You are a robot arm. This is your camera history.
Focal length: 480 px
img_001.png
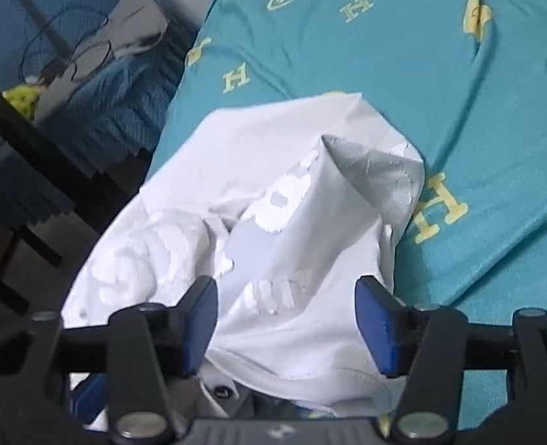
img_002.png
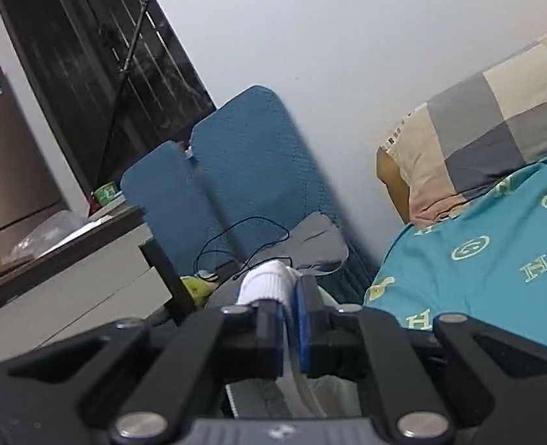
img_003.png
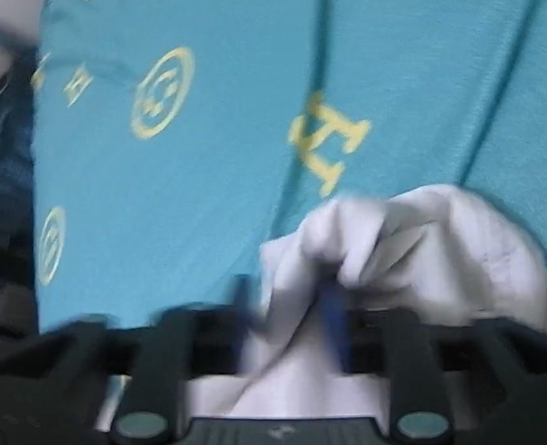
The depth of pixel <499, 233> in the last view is 14.5 centimeters.
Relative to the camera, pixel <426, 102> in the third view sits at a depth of 20.7 centimeters.
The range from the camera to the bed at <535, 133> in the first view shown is 31.0 centimeters.
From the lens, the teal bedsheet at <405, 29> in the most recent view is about 23.2 centimeters away.
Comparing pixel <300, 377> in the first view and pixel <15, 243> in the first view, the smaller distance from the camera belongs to pixel <300, 377> in the first view.
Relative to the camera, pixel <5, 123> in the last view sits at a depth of 90.5 centimeters.
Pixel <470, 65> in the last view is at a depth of 19.7 centimeters.
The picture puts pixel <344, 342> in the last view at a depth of 9.5 centimeters.
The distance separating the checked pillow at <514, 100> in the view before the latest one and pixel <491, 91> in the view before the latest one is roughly 6.8 centimeters.
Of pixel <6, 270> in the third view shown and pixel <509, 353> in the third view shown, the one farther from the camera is pixel <6, 270> in the third view shown.
